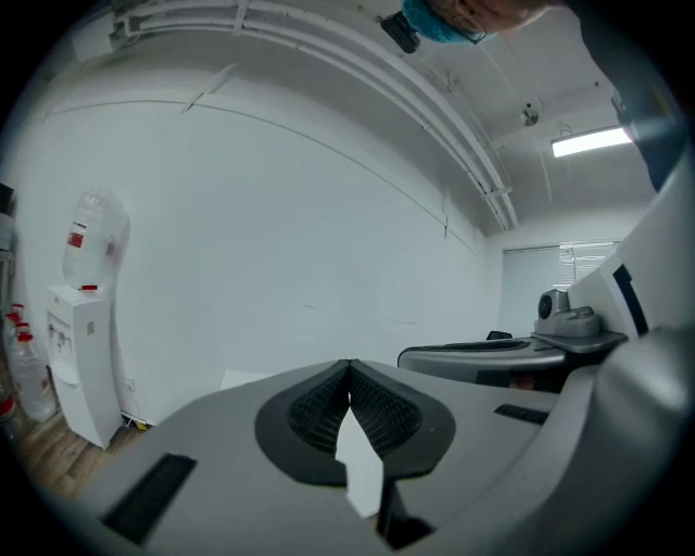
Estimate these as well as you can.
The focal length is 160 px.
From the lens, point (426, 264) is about 53.2 in away.
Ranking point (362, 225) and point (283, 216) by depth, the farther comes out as point (362, 225).
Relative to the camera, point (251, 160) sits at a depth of 28.8 in.
